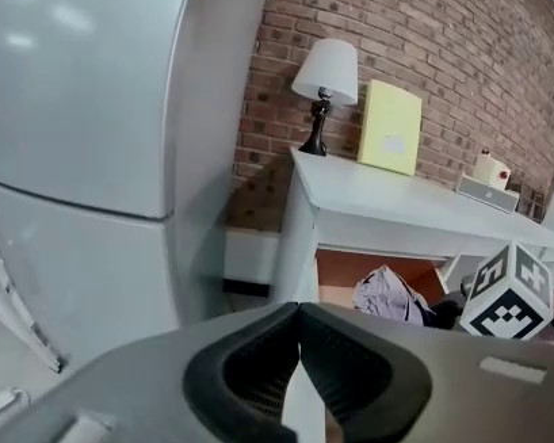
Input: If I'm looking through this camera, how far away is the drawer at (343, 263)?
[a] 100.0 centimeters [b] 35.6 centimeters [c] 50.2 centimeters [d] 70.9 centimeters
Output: b
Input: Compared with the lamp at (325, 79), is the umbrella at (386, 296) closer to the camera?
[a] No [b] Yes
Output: b
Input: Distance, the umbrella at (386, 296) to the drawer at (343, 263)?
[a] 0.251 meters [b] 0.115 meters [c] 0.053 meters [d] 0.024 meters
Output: b
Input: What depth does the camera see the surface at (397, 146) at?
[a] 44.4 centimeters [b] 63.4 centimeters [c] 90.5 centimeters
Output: b
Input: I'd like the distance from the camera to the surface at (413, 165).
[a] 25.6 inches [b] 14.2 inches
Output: a
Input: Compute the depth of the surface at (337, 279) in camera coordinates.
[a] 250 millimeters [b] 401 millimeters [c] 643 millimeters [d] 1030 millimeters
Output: b
